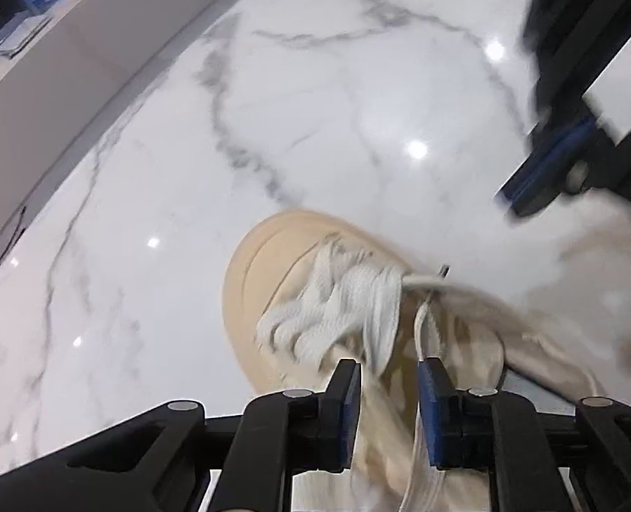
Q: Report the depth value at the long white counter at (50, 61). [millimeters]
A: 1249 millimeters, roughly.
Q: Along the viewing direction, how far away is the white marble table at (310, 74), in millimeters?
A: Estimated at 453 millimeters.
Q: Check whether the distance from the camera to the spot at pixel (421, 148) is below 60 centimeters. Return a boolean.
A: true
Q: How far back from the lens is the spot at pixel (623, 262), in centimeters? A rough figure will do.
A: Depth: 26 centimeters.
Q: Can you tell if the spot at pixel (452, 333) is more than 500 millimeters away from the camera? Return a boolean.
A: false
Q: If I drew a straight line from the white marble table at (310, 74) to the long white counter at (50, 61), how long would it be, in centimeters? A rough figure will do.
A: I get 115 centimeters.
